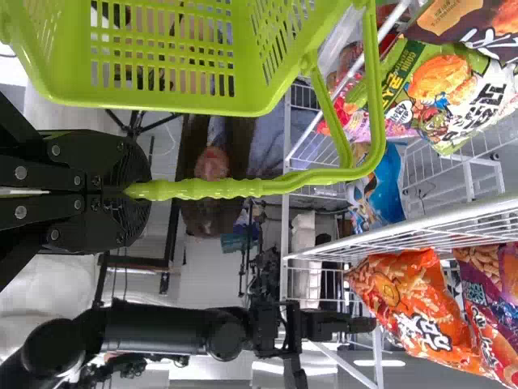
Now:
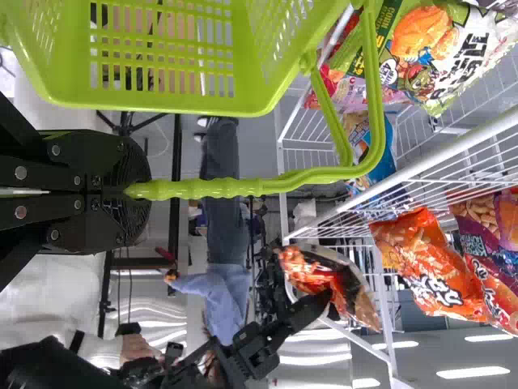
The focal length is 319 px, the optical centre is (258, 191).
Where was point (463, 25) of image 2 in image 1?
[482, 75]
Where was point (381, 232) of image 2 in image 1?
[381, 264]
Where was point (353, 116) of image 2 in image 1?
[363, 145]
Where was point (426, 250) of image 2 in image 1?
[424, 290]
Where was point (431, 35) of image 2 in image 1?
[450, 82]
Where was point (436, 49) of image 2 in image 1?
[453, 94]
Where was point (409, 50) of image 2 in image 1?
[426, 94]
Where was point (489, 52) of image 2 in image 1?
[505, 102]
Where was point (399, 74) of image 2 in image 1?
[414, 115]
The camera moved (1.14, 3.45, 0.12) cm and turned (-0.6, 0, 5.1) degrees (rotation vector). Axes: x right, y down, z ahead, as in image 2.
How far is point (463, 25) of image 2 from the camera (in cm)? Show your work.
In image 1: (482, 75)
Lens distortion: small
Without the rotation = (482, 75) rotated by (0.6, 0, -5.1) degrees = (472, 52)
Shift in y = 52 - 25 = 27 px
Pixels from centre = 52 - 191 = -139 px
Depth = (focal length · move down - pixels from centre · move ahead) / shift = (319 · 3.45 - (-139) · 0.12) / 27 = (1100.55 - (-16.68)) / 27 = 1117.23 / 27 = 41.4 cm
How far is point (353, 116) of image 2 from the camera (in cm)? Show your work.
In image 1: (363, 145)
Lens distortion: small
Without the rotation = (363, 145) rotated by (0.6, 0, -5.1) degrees = (359, 132)
Shift in y = 132 - 116 = 16 px
Pixels from centre = 132 - 191 = -59 px
Depth = (focal length · move down - pixels from centre · move ahead) / shift = (319 · 3.45 - (-59) · 0.12) / 16 = (1100.55 - (-7.08)) / 16 = 1107.63 / 16 = 69.2 cm
